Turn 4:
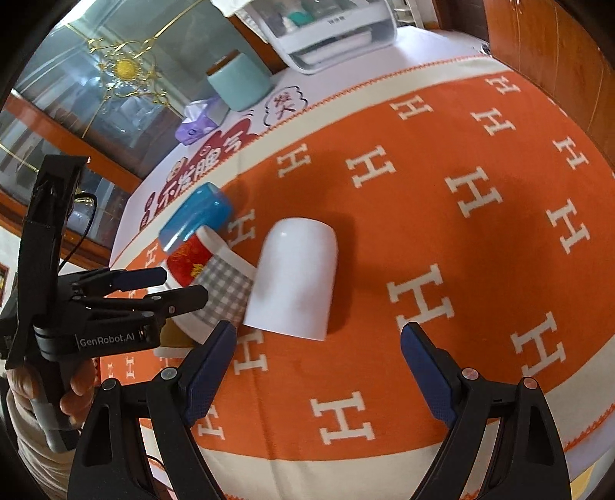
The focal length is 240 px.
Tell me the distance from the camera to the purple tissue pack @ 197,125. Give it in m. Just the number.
0.452
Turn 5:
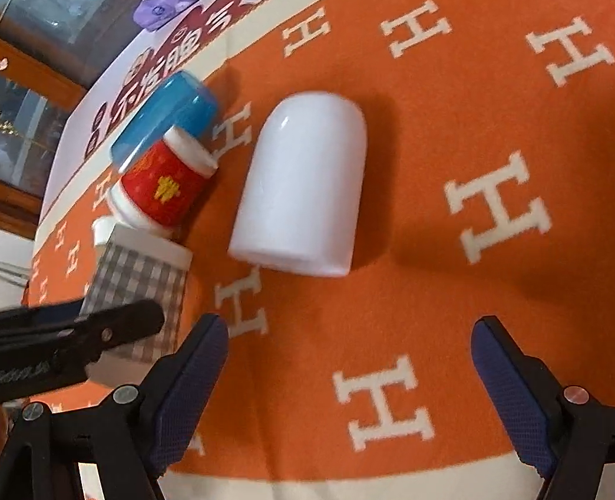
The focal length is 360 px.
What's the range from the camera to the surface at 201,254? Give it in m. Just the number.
0.280
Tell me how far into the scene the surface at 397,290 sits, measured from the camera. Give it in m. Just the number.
0.185
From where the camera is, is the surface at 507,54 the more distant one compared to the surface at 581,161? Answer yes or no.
yes
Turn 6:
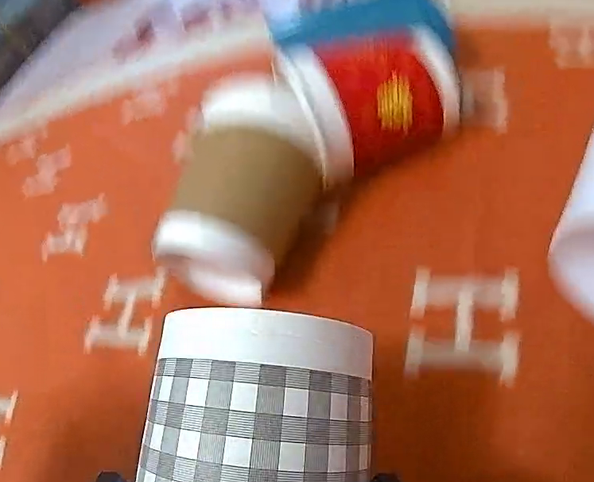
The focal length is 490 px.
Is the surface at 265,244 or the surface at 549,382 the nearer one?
surface at 549,382
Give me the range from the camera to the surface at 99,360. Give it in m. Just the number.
0.227
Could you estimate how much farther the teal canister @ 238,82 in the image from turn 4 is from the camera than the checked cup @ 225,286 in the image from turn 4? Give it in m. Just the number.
0.172
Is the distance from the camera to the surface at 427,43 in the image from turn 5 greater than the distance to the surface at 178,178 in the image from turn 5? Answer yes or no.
no
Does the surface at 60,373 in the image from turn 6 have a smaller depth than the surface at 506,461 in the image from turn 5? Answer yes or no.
no
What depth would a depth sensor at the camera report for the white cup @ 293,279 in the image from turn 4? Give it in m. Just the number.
0.168
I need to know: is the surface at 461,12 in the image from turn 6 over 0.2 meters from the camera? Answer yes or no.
yes
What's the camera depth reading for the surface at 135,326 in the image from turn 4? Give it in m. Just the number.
0.097
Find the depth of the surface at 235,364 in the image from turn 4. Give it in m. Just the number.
0.228
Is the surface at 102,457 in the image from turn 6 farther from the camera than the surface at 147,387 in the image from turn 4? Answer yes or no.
yes
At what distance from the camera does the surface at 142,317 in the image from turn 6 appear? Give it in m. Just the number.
0.234
